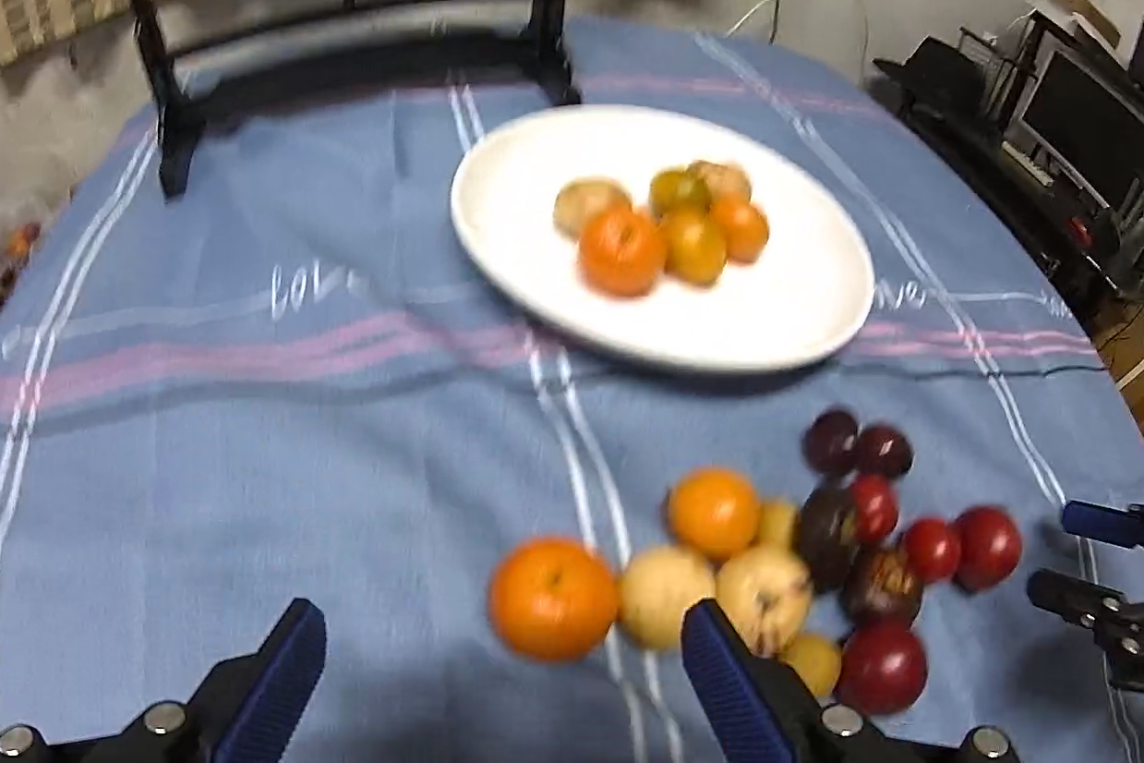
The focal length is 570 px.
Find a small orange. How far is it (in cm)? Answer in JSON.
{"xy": [555, 599], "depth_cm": 18.0}
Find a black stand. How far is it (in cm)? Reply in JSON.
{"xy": [535, 53], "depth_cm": 41.8}
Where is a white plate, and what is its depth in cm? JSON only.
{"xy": [796, 308], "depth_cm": 28.8}
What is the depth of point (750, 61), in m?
0.486
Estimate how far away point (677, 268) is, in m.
0.285
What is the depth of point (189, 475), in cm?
23.2
